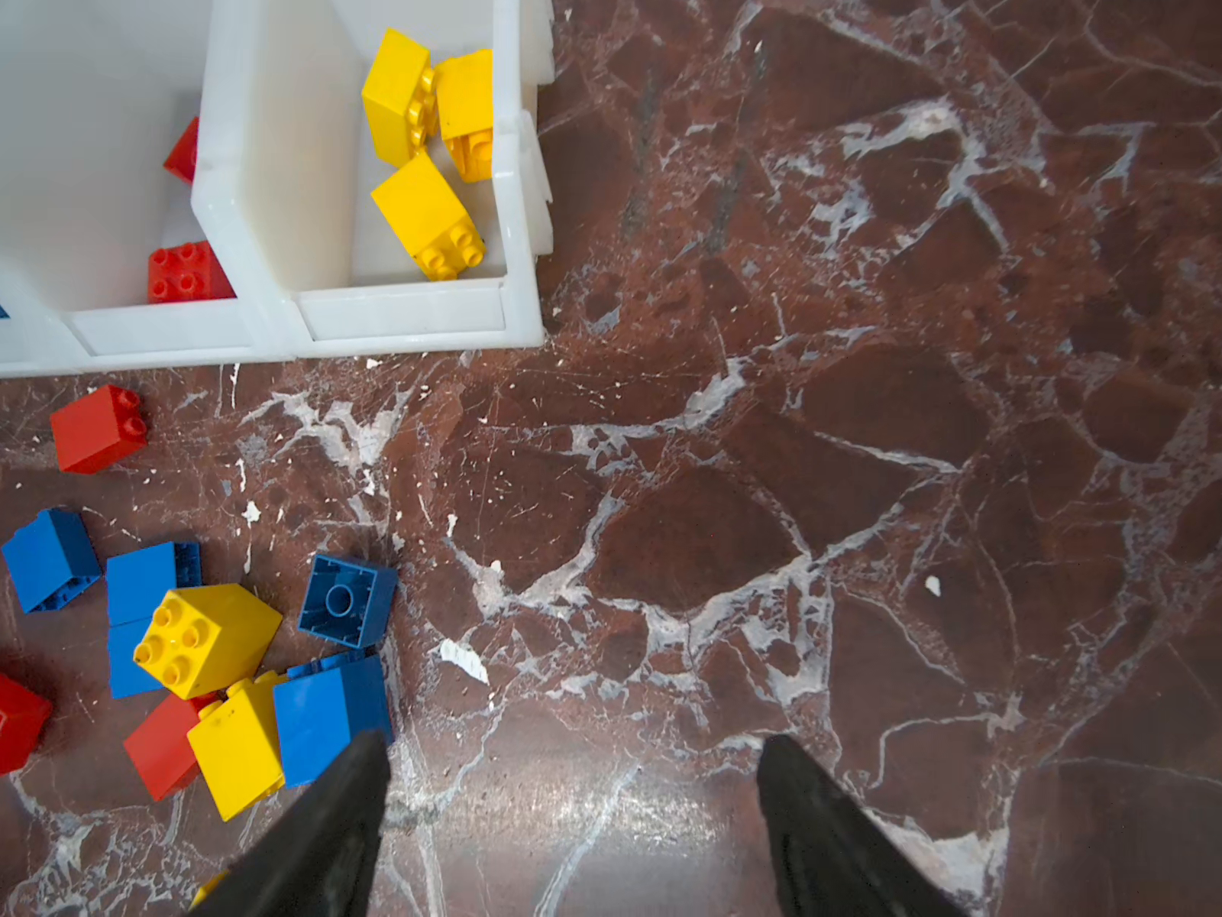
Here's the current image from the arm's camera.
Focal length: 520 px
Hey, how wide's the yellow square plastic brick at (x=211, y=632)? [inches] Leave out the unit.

1.9

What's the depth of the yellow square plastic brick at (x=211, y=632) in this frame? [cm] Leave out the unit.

22.2

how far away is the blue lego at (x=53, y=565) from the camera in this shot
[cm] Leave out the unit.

26.4

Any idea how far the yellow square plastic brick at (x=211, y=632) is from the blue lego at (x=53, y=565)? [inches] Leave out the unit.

4.7

